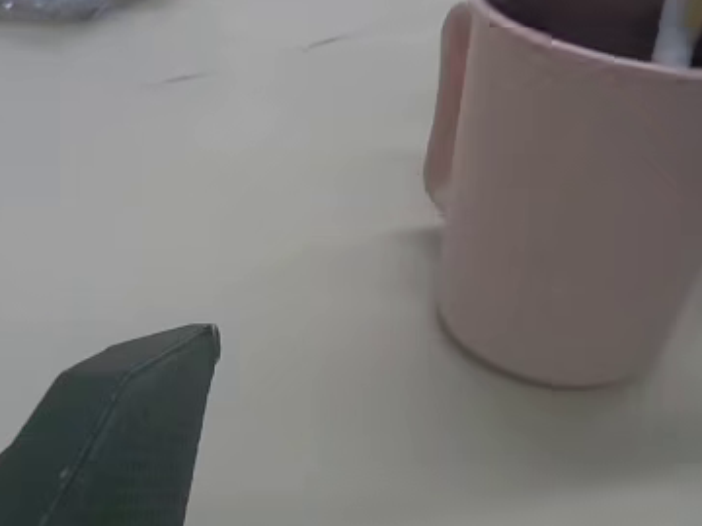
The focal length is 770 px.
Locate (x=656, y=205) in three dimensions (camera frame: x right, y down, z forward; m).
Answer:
(0.070, -0.013, 0.173)

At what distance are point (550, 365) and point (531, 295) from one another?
0.023 m

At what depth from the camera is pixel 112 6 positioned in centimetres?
44.6

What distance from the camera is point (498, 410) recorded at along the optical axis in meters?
0.202

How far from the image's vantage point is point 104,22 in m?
0.424

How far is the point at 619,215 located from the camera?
174mm

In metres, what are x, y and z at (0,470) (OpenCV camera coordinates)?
(-0.029, 0.017, 0.065)

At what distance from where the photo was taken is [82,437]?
68 mm

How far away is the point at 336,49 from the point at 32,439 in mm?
370

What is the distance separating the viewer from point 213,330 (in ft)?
0.334

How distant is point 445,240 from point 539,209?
4.2 centimetres

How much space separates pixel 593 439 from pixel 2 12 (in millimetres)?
374

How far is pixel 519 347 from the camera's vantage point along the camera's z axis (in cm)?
20.2

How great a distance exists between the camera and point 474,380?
211 millimetres

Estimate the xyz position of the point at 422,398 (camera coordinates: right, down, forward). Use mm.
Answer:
(19, 37, 206)

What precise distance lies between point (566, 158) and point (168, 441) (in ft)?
0.389

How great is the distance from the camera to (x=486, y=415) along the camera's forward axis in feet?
0.657

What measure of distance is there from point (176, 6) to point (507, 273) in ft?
1.065
